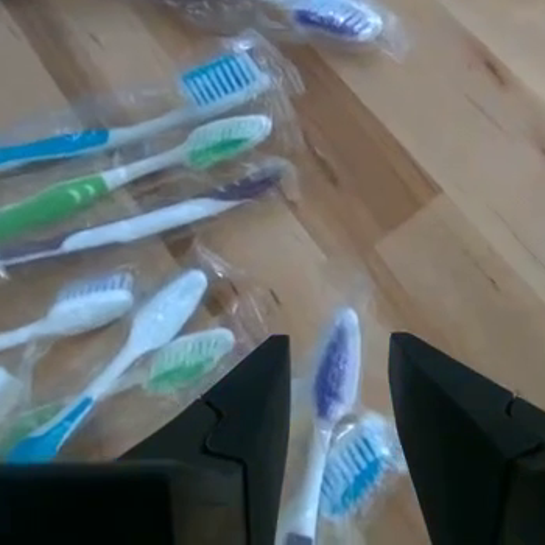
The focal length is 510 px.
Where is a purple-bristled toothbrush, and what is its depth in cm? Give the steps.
Location: (225, 196)
Opposite edges: (6, 265), (284, 173)
Apparent size = √((284 − 6)² + (265 − 173)²) = 293 px
Real size ≈ 10.7 cm
Depth = focal length × real size / apparent size = 510 × 10.7 / 293 = 18.6 cm
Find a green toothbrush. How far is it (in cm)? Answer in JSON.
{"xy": [225, 137], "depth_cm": 17.1}
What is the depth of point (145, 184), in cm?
18.3
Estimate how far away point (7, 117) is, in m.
0.206
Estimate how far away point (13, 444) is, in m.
0.163
